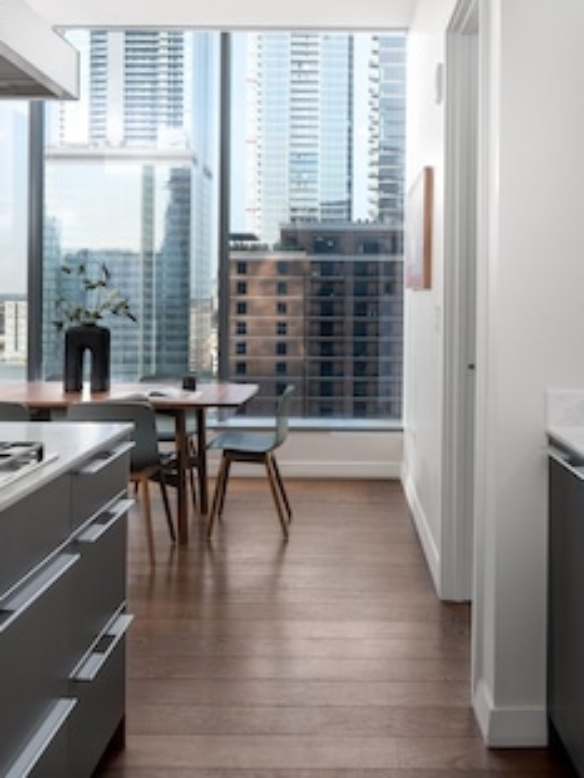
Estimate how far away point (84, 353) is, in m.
4.95
